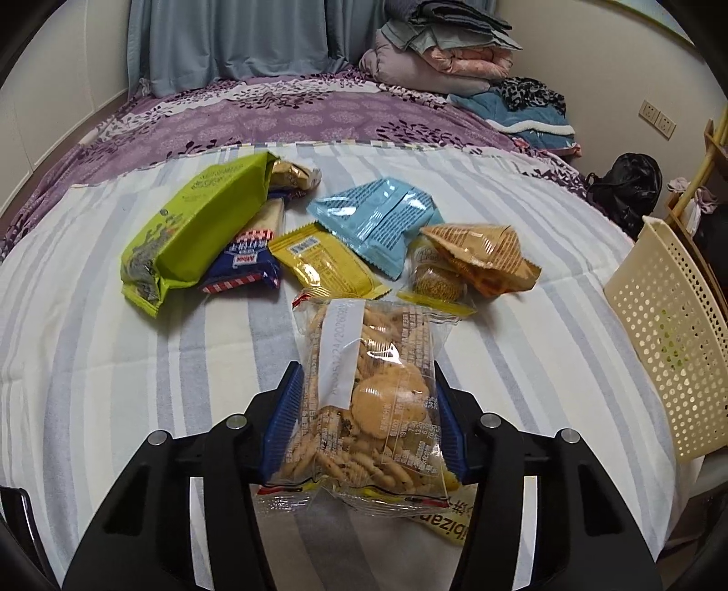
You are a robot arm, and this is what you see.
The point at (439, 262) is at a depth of 184 mm.
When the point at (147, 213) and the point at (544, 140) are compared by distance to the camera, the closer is the point at (147, 213).
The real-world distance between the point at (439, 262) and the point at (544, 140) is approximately 1154 mm.
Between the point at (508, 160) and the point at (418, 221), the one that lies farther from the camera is the point at (508, 160).
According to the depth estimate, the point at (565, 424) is 144 mm from the camera.
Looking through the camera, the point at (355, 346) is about 104 mm away.
